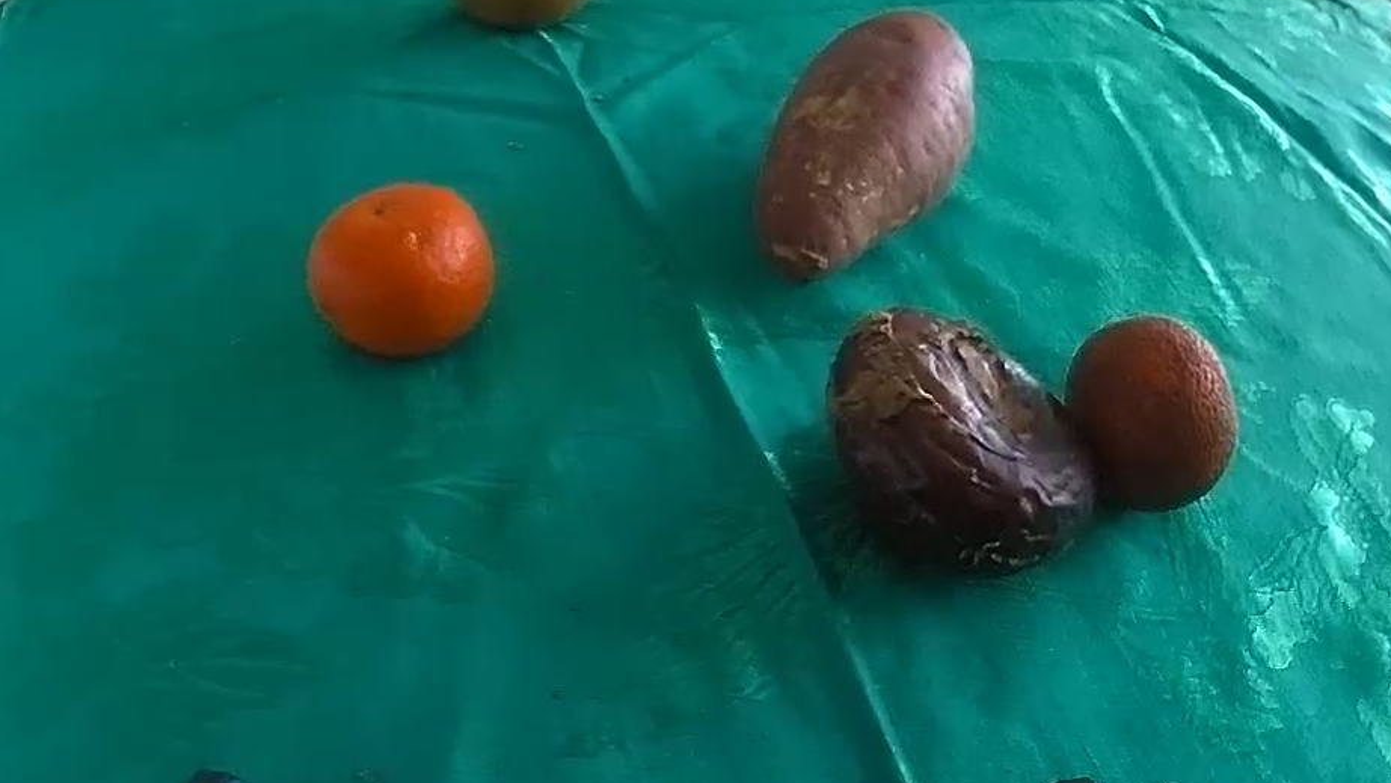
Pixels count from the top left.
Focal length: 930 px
Question: Suppose the image is rotated so its left edge becomes the top edge. Would the dark brown fruit at (964,460) be below or above the orange at (403,257)?
Answer: Below.

Question: If a vertical crop line were drawn between the orange at (403,257) and the dark brown fruit at (964,460), which side, right or left, should you keep to retain the orange at (403,257)?
Answer: Left.

